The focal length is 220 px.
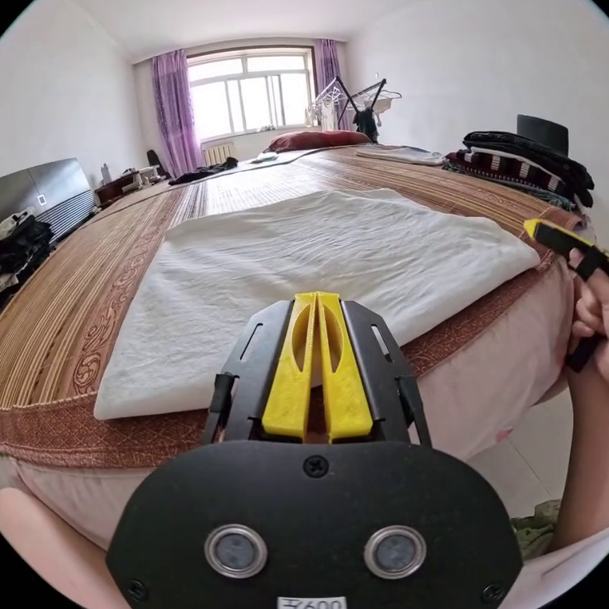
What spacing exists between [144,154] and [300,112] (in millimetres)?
3634

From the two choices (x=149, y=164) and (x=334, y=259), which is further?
(x=149, y=164)

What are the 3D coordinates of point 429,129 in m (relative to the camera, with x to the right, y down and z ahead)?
(2.133, -3.002, 2.765)

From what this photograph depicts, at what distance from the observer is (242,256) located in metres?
0.322

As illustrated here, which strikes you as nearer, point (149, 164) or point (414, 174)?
point (414, 174)

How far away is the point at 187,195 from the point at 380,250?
3.097 feet

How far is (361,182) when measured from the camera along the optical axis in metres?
0.597

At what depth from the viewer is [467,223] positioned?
30.4 cm

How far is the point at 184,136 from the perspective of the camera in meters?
3.420

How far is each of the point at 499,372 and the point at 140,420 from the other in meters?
0.328

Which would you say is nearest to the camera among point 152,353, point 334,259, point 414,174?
point 152,353

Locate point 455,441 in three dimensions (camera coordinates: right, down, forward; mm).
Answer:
(117, 110, 134)

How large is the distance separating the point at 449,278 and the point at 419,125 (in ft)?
14.933

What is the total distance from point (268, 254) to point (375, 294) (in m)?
0.169

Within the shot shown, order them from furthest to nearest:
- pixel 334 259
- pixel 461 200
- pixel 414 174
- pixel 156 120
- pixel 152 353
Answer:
1. pixel 156 120
2. pixel 414 174
3. pixel 461 200
4. pixel 334 259
5. pixel 152 353

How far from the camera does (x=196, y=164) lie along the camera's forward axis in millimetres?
3826

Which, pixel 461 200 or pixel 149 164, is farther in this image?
pixel 149 164

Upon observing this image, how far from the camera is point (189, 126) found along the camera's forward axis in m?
3.351

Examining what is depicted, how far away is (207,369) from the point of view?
0.585 feet

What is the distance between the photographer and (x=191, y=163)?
12.453 feet

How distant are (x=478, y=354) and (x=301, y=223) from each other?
1.131 feet

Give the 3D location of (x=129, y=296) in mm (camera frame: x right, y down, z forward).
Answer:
(-287, -10, 306)

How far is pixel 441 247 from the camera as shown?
0.277 metres
